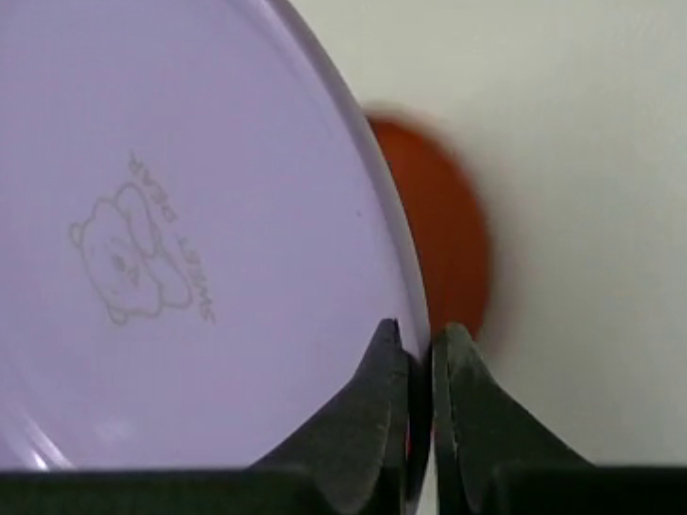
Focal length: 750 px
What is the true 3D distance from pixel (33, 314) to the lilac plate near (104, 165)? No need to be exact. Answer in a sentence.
The distance is about 6 cm.
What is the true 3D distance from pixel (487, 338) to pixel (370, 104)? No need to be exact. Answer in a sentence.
The distance is about 15 cm.
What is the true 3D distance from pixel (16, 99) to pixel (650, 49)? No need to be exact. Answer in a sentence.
The distance is about 26 cm.
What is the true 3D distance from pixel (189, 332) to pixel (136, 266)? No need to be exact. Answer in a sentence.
The distance is about 2 cm.
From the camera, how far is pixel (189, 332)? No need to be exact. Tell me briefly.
20 cm or so.
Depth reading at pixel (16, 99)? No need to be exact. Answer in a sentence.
The depth is 21 cm.
